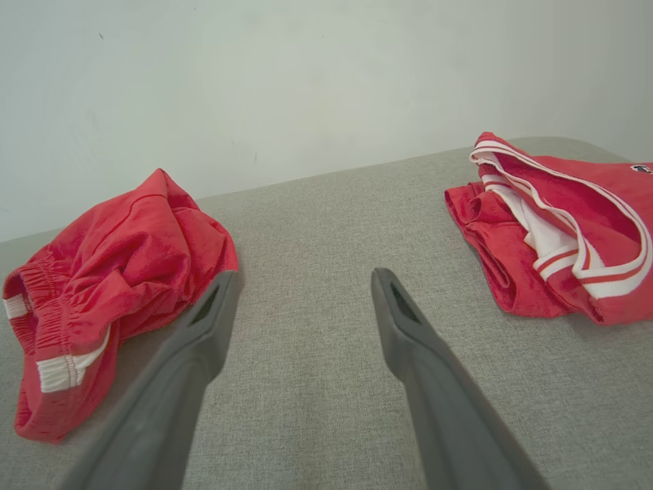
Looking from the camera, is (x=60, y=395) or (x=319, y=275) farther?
(x=319, y=275)

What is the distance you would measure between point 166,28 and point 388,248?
0.514 m

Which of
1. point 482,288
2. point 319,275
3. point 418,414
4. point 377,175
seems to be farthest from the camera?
point 377,175

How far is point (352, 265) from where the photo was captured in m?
0.267

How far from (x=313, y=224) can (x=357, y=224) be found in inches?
1.75

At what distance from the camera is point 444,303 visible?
0.223 metres

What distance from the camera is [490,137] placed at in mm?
286

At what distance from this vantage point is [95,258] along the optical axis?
0.210 m

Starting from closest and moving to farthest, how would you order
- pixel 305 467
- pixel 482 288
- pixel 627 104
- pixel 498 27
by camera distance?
1. pixel 305 467
2. pixel 482 288
3. pixel 498 27
4. pixel 627 104

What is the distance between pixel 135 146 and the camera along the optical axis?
2.014ft

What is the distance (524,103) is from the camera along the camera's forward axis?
587 millimetres

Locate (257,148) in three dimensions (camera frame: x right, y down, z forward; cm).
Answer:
(-12.7, -17.7, 61.9)

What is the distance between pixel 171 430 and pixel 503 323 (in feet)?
0.659

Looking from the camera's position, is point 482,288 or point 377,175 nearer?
point 482,288

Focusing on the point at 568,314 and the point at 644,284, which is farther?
the point at 568,314

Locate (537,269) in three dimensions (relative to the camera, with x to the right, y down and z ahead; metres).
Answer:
(0.136, 0.016, 0.216)

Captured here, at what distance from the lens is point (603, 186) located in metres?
0.247

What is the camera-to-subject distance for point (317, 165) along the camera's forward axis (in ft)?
2.088

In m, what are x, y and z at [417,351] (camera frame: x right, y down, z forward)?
(0.022, 0.025, 0.079)

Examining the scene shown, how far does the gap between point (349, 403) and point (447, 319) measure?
8.3cm

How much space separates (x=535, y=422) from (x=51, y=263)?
13.28 inches

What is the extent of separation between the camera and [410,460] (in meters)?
0.155

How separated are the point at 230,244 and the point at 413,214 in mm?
169
